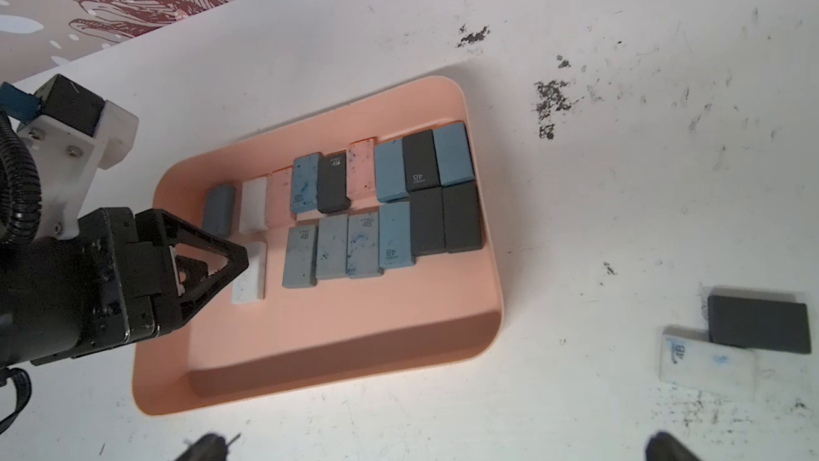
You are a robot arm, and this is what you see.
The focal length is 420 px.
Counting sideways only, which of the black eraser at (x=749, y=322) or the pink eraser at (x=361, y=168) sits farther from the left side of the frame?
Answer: The black eraser.
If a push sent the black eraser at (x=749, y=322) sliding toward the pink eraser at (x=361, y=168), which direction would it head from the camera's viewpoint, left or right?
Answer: Left.
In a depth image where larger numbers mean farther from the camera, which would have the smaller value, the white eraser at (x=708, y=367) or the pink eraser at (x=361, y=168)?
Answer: The white eraser.
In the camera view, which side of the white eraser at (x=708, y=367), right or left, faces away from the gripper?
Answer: Right.
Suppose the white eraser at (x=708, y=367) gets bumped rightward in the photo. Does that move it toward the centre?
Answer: No.
